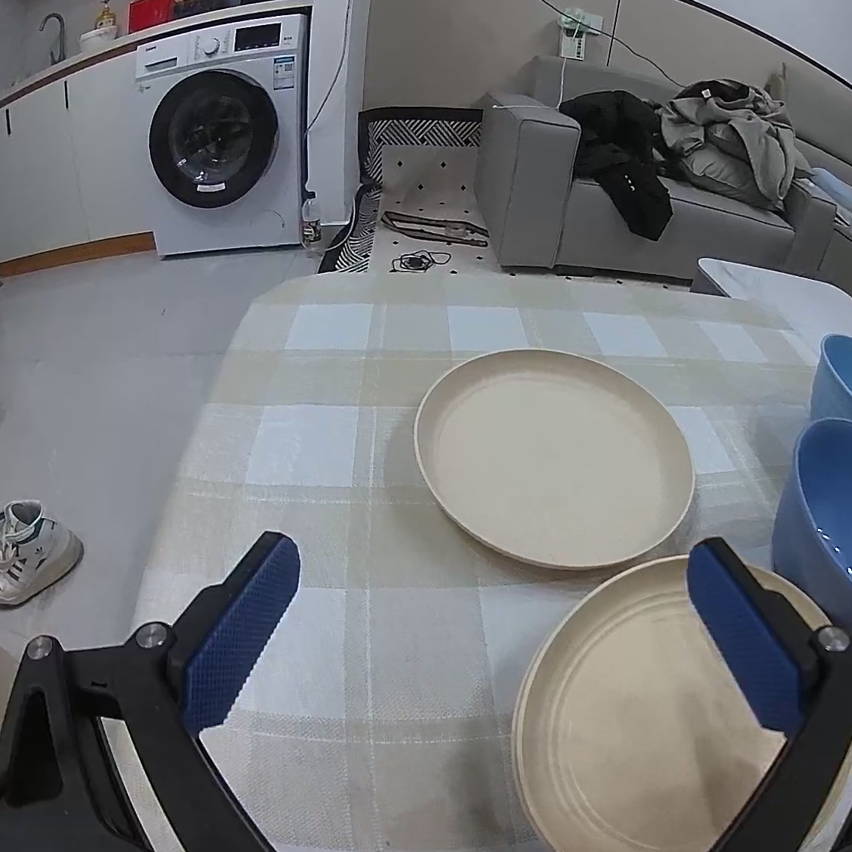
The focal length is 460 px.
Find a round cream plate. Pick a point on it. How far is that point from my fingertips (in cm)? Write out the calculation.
Where the fingertips would meet: pixel (489, 527), depth ≈ 13.1 cm
Round cream plate: pixel (545, 454), depth ≈ 36.0 cm
Forward = object depth − fingertip depth = 36.0 − 13.1 = 22.9 cm
Right of the fingertips ≈ 4.4 cm
Down from the fingertips ≈ 0.2 cm
Total distance = √(forward² + right² + down²) = √(22.9² + 4.4² + 0.2²) = 23.3 cm
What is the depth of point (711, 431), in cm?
40.6
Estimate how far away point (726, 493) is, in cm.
34.8
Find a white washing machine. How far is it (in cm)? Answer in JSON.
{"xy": [218, 91], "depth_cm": 111.7}
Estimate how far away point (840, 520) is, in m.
0.289
